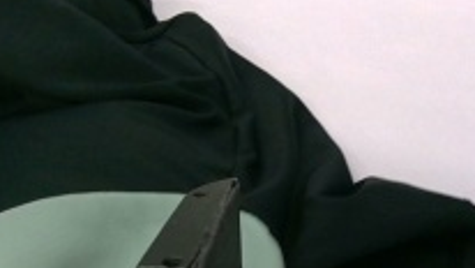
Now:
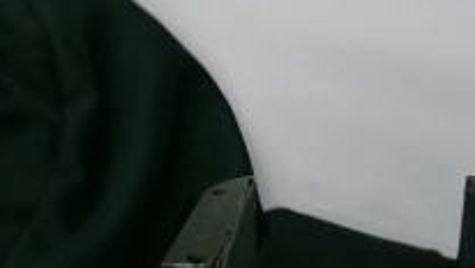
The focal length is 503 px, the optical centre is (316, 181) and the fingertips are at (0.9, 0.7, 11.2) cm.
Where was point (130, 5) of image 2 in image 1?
[249, 64]
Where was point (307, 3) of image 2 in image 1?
[363, 63]
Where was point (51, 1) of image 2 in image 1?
[215, 57]
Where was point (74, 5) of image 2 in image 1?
[226, 61]
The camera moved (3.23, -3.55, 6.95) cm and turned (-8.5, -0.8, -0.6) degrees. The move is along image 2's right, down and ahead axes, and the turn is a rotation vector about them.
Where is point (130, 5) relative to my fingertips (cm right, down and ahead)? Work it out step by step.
Match in image 1: (249, 64)
Lens distortion: small
Corrected for the turn = (249, 64) rotated by (8.5, 0.8, 0.6) degrees = (255, -19)
Disparity in x = 255 - 130 = 125 px
Pixels from centre = 255 - 316 = -61 px
Depth = (focal length · move right - pixels from centre · move ahead) / disparity = (503 · 3.23 - (-61) · 6.95) / 125 = (1624.69 - (-423.95)) / 125 = 2048.64 / 125 = 16.4 cm
Right of the camera = (x - centre x) · depth / focal length = (130 - 316) · 16.4 / 503 = -6.1 cm
Down from the camera = (y - centre y) · depth / focal length = (5 - 181) · 16.4 / 503 = -5.7 cm
From the fingertips = (right, down, depth) - fingertips = (-6.1, -5.7, 16.4) - (0.9, 0.7, 11.2) = (-7.0, -6.4, 5.2) cm
Would closing now pinch that exact spot? no
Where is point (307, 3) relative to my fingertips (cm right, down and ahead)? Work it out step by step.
Match in image 1: (363, 63)
Lens distortion: small
Corrected for the turn = (363, 63) rotated by (8.5, 0.8, 0.6) degrees = (374, -19)
Disparity in x = 374 - 307 = 67 px
Pixels from centre = 374 - 316 = 58 px
Depth = (focal length · move right - pixels from centre · move ahead) / disparity = (503 · 3.23 - 58 · 6.95) / 67 = (1624.69 - 403.1) / 67 = 1221.59 / 67 = 18.2 cm
Right of the camera = (x - centre x) · depth / focal length = (307 - 316) · 18.2 / 503 = -0.3 cm
Down from the camera = (y - centre y) · depth / focal length = (3 - 181) · 18.2 / 503 = -6.4 cm
From the fingertips = (right, down, depth) - fingertips = (-0.3, -6.4, 18.2) - (0.9, 0.7, 11.2) = (-1.2, -7.1, 7.0) cm
Would closing now pinch that exact spot? no
